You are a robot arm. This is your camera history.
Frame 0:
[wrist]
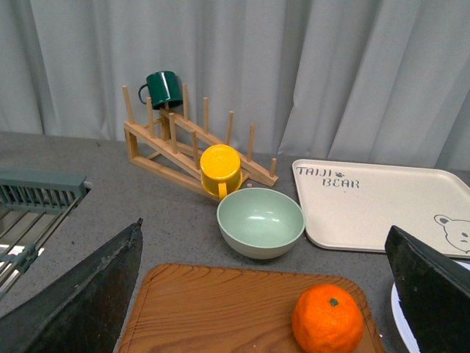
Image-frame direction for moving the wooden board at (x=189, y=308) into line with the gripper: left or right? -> right
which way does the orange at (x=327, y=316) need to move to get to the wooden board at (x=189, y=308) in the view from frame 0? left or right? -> left
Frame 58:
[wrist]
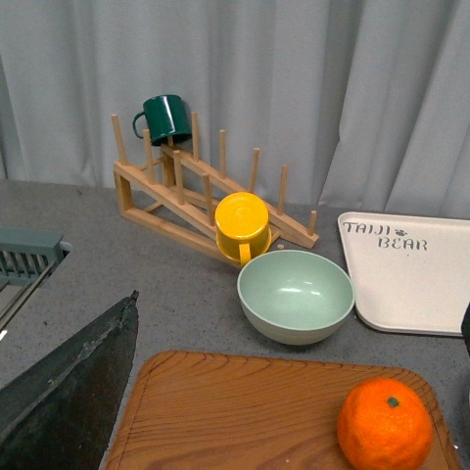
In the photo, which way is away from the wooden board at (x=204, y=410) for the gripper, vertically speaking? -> up
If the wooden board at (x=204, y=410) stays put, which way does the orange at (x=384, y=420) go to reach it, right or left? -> left
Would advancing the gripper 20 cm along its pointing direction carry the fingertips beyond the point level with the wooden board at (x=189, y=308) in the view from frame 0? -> yes
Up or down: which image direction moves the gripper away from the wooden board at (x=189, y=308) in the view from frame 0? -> up
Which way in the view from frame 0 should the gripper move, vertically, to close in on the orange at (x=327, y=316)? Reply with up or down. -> down
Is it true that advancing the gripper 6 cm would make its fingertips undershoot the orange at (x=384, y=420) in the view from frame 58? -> yes
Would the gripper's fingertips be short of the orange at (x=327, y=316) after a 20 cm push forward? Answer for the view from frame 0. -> no
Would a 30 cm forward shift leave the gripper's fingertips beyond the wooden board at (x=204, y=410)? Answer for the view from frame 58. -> yes
